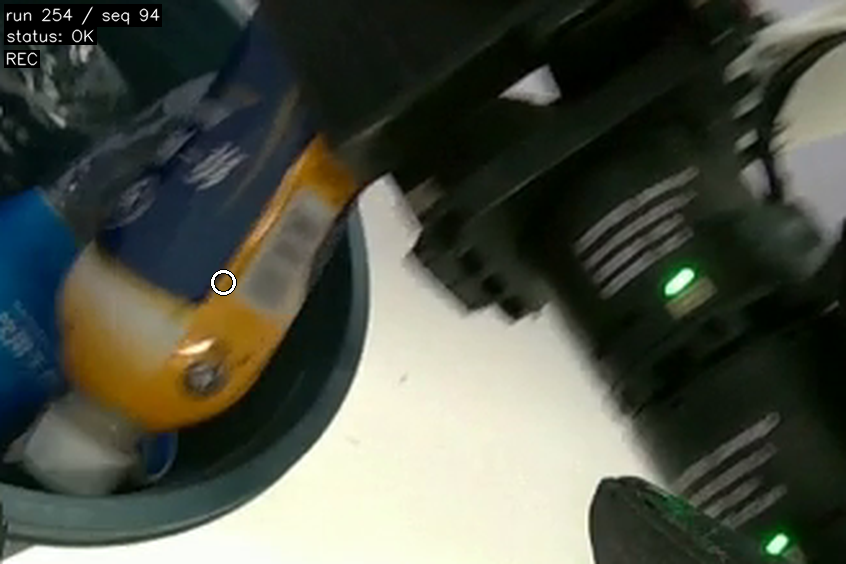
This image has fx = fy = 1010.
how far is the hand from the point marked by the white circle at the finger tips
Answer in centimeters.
14.8
